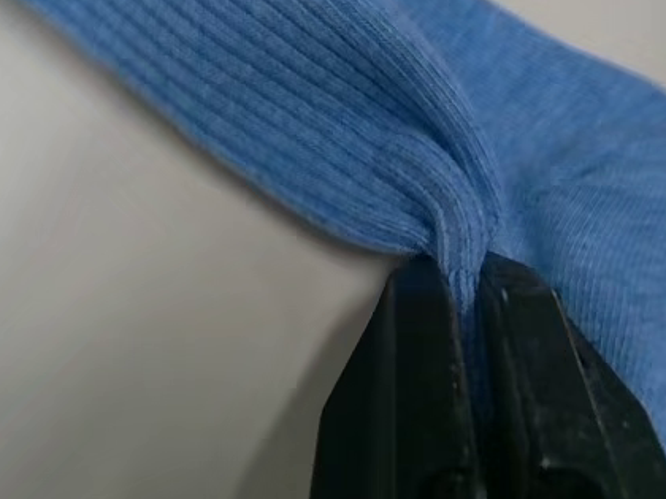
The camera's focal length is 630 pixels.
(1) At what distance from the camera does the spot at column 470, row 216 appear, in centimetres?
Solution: 9.0cm
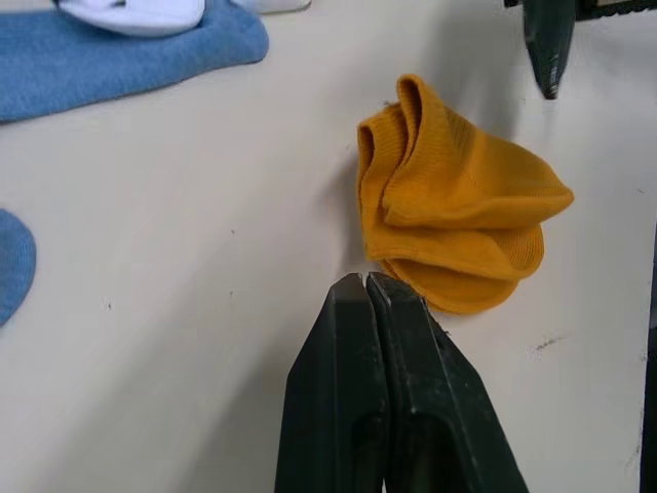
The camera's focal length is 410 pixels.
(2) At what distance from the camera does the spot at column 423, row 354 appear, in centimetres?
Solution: 6.6cm
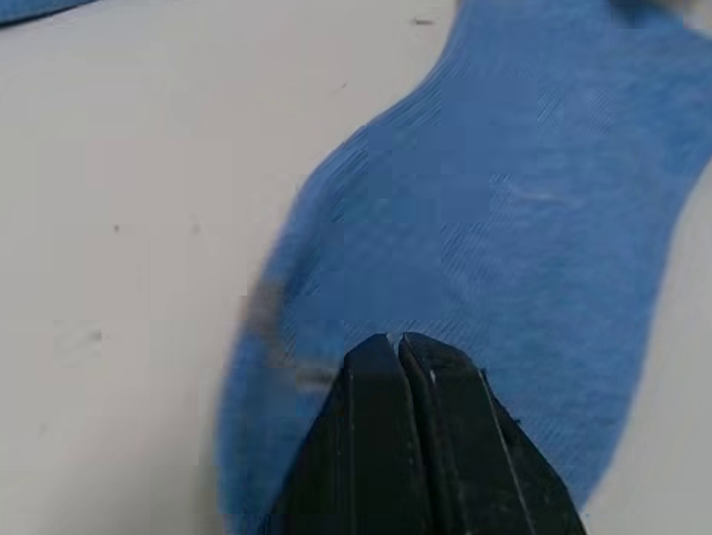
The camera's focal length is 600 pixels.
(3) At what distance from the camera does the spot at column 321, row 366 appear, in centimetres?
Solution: 10.4cm
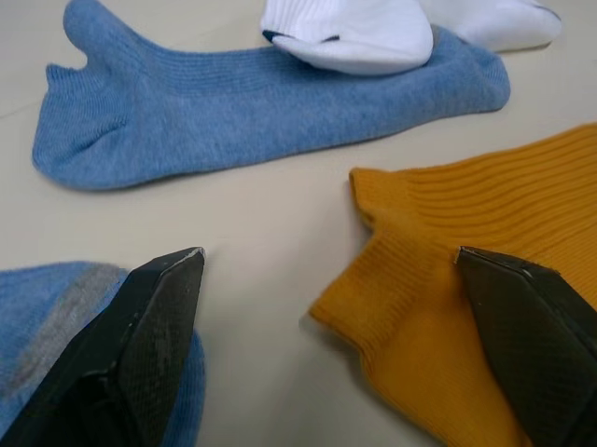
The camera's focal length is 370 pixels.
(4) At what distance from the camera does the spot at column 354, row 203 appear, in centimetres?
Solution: 12.1cm
